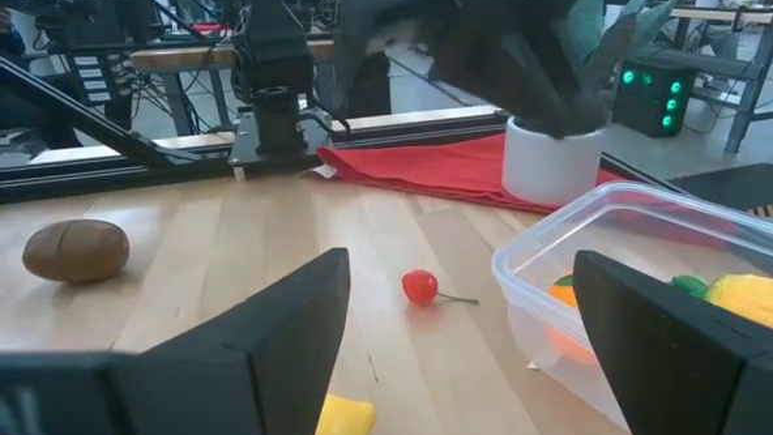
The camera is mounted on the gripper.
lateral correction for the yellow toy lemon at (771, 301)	Right: 19 centimetres.
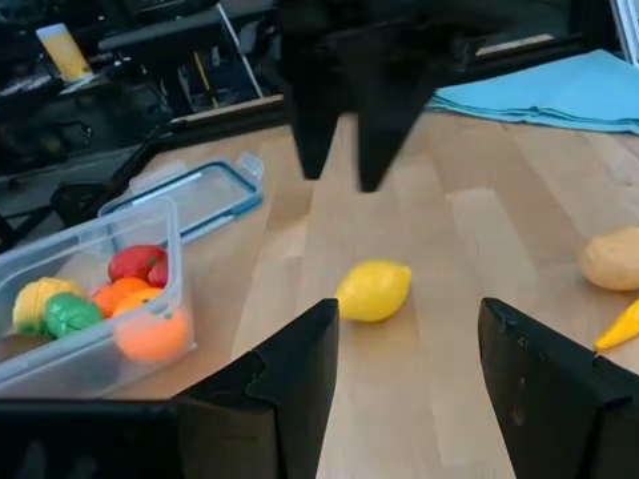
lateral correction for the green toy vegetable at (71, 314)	Left: 23 centimetres.
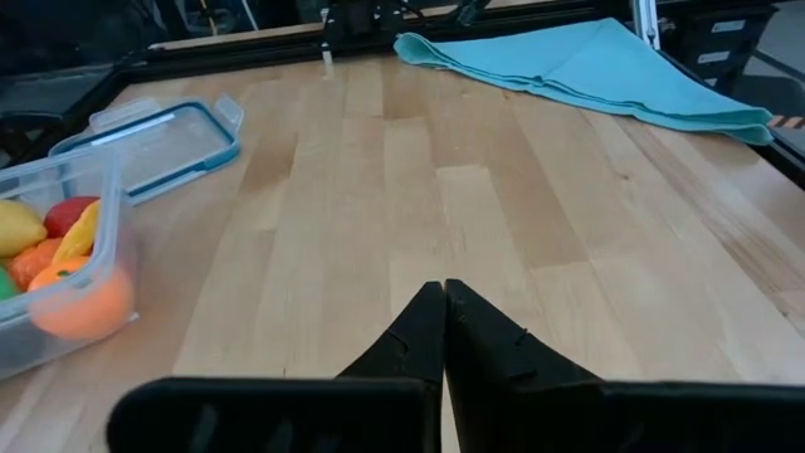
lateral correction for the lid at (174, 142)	Left: 27 centimetres.
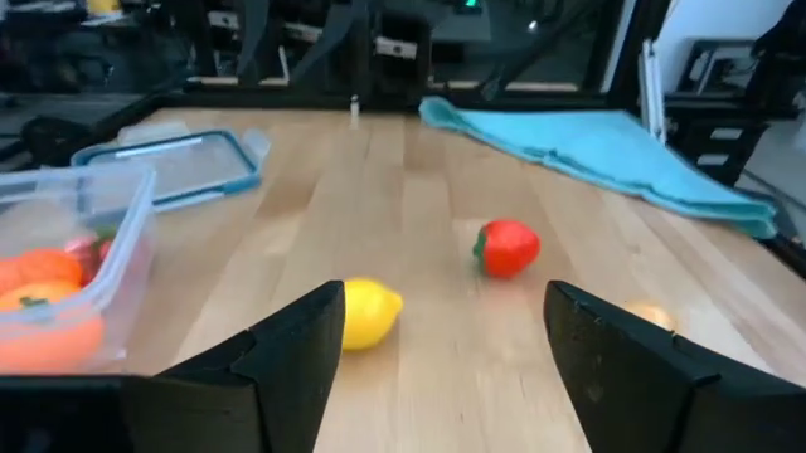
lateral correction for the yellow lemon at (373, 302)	Left: 3 centimetres.
